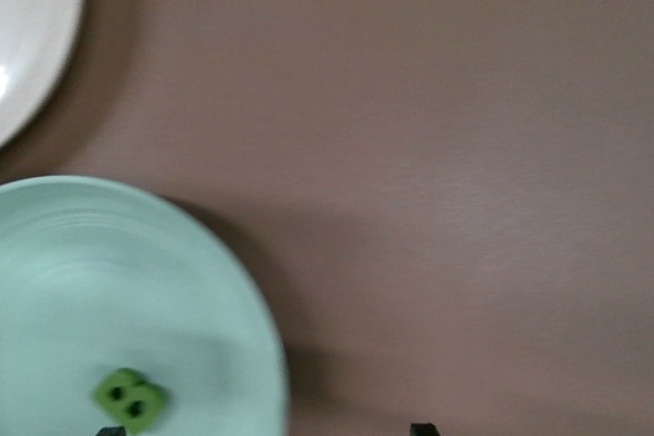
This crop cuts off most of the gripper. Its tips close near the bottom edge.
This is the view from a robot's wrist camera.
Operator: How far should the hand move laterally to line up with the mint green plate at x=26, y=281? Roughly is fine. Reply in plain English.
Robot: About 12 cm to the left.
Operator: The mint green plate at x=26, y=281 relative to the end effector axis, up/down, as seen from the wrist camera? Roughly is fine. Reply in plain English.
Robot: Go 4 cm up.
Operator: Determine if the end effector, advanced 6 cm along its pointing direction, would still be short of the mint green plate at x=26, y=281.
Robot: Yes.
